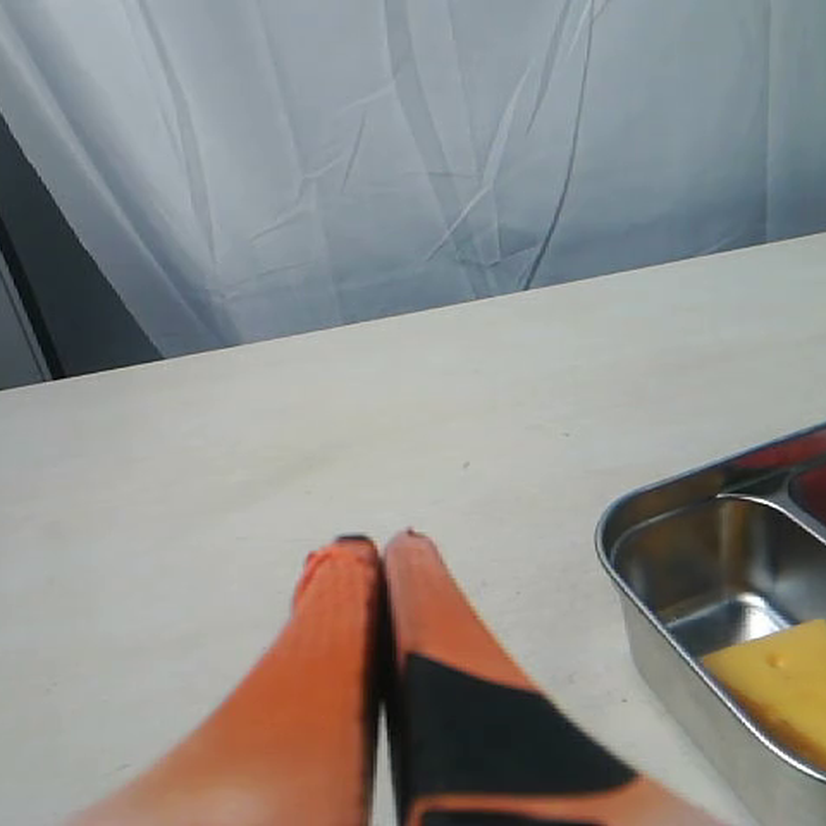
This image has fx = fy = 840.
the cheese horizontal side vs hand ... right
Vertical direction from the tool axis to the cheese in wrist view ... down
forward gap from the gripper tips along the gripper's axis to the cheese ... 13.3 centimeters
